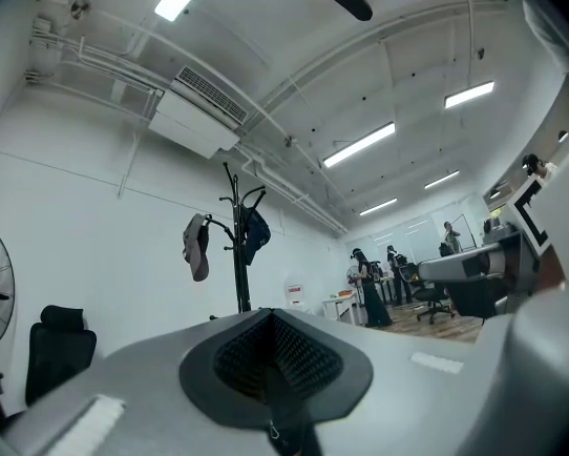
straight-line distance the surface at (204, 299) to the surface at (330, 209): 4.53m.
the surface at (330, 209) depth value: 5.05m.
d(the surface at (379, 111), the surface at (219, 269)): 3.65m.
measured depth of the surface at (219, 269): 1.62m.
